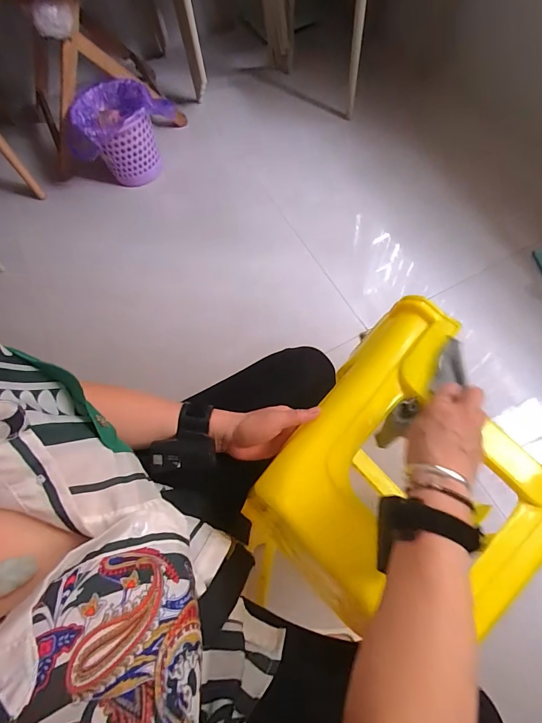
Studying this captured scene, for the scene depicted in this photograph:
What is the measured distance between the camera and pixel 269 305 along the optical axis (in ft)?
3.302

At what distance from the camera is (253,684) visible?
381 mm

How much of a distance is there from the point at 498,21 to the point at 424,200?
0.541m

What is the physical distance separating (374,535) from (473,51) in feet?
5.447

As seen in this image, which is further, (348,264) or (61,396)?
(348,264)

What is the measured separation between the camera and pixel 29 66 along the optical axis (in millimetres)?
1217

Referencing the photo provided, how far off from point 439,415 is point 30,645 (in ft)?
1.097

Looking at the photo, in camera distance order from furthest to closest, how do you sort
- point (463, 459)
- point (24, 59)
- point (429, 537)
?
point (24, 59) > point (463, 459) > point (429, 537)

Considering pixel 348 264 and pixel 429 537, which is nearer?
pixel 429 537

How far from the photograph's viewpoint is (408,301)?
19.11 inches

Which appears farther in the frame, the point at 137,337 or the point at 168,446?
the point at 137,337

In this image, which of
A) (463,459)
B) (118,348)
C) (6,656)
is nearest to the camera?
(6,656)

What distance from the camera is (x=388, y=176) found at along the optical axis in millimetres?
1396

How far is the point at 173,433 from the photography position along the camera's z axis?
1.415 ft

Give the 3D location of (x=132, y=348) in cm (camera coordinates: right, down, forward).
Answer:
(-37.6, -3.5, 102.2)

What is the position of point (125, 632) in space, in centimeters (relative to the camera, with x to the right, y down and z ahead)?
(-8.0, 14.9, 20.7)

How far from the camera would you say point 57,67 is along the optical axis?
3.827 ft

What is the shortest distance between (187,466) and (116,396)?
114mm

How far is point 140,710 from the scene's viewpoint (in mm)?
178

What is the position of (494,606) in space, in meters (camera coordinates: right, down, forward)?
(0.218, 0.239, 0.368)

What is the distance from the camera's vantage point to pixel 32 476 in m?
0.214

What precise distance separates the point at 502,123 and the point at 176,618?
1.823 meters

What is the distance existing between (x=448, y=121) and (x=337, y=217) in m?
0.562
